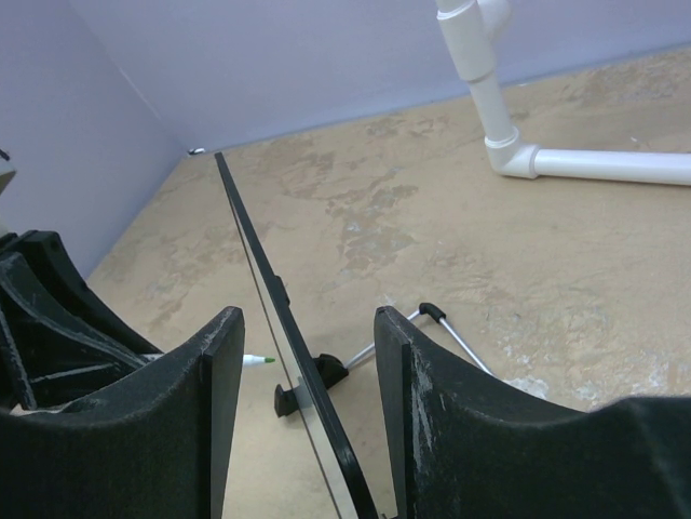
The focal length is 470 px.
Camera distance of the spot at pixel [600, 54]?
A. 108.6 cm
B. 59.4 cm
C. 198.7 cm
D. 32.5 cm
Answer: B.
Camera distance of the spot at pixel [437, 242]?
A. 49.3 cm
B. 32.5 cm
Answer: A.
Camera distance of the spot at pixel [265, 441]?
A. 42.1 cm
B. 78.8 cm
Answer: A.
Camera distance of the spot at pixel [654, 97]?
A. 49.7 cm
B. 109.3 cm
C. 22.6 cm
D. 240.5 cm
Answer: A.
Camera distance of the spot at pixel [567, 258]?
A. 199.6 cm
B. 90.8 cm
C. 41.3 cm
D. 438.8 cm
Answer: C.
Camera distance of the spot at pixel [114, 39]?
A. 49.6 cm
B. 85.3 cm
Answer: B.
